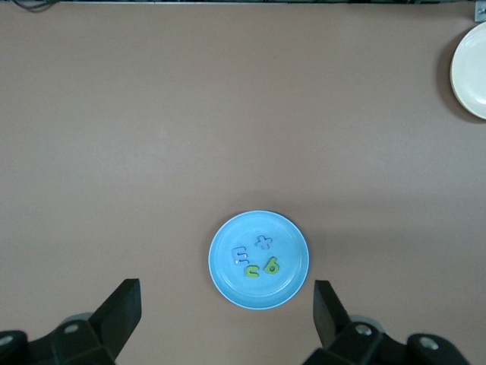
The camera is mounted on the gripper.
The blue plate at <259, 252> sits 44.7 centimetres from the gripper's fingertips.
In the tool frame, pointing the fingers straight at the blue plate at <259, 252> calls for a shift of 3.8 centimetres to the right and 11.3 centimetres down.
